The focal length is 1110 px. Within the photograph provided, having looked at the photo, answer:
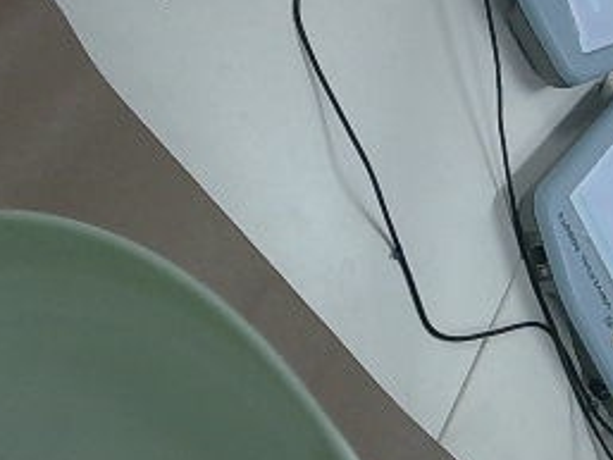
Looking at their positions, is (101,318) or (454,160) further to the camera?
(454,160)

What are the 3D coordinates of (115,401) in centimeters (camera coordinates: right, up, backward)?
(-3.7, -3.4, -22.0)

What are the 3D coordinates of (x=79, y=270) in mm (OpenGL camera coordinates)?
(-44, -8, -222)

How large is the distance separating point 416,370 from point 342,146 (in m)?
0.143

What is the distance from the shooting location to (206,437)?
21.2cm

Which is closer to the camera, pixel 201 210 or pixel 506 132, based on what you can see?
pixel 201 210

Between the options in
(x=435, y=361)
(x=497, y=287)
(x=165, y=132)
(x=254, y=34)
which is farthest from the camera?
(x=497, y=287)

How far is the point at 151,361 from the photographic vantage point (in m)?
0.218

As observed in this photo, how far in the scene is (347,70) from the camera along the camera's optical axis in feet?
2.219

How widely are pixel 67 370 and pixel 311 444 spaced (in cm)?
5.4

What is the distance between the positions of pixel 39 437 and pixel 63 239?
4.0 centimetres

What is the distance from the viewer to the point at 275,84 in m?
0.635

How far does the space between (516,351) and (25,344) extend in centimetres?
54.8

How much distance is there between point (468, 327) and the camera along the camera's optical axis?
2.315 feet

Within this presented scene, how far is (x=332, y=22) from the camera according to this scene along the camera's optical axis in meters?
0.676

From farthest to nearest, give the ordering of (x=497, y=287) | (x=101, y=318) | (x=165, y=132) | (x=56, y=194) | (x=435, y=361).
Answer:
(x=497, y=287), (x=435, y=361), (x=165, y=132), (x=56, y=194), (x=101, y=318)

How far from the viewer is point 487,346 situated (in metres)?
0.714

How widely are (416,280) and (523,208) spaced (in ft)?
0.400

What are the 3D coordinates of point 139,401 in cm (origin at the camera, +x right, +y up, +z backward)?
(-3.2, -3.3, -21.8)

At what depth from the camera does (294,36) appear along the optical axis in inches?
25.67

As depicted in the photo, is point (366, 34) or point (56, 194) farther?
point (366, 34)

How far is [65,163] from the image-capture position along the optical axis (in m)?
0.410
